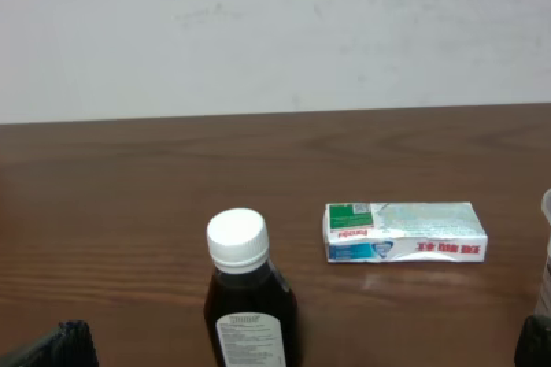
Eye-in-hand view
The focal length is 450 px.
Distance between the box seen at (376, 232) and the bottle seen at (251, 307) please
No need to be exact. around 0.13 metres
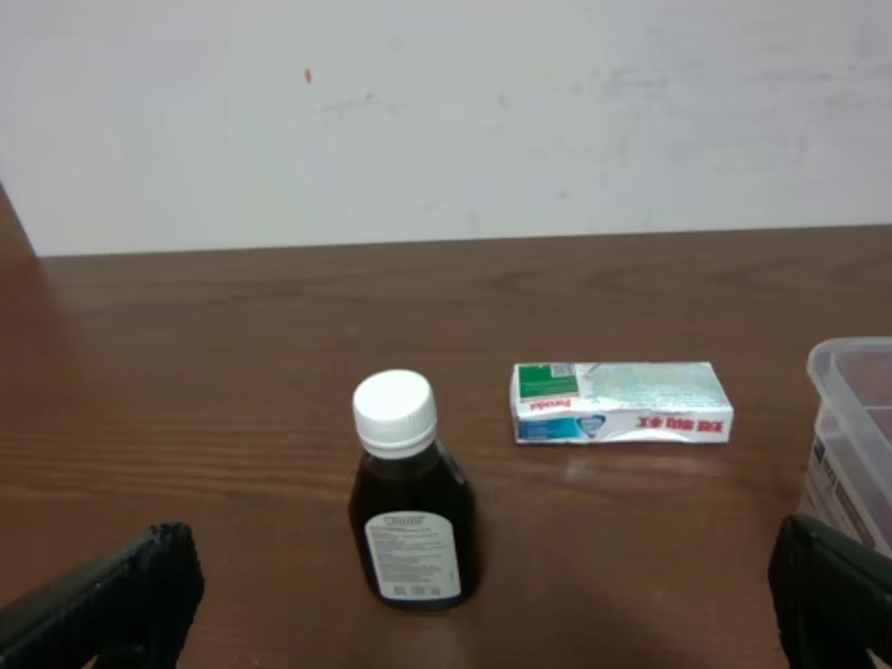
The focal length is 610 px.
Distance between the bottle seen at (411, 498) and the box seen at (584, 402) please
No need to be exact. around 0.14 metres
